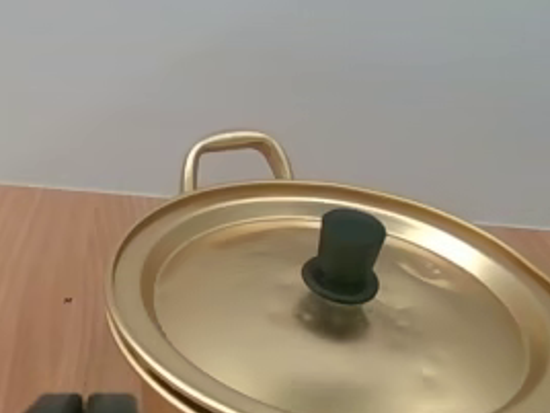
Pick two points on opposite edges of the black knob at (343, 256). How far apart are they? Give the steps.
Real size ≈ 3.2 cm
Edges: (337, 303), (349, 211)
Apparent size = √((349 - 337)² + (303 - 211)²) = 93 px
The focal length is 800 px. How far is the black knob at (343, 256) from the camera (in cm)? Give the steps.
Depth = focal length × real size / apparent size = 800 × 3.2 / 93 = 27.5 cm
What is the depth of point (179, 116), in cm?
47.3
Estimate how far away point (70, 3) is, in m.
0.439
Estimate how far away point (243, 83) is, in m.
0.462
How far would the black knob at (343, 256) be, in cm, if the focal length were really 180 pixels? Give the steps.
Depth = focal length × real size / apparent size = 180 × 3.2 / 93 = 6.2 cm
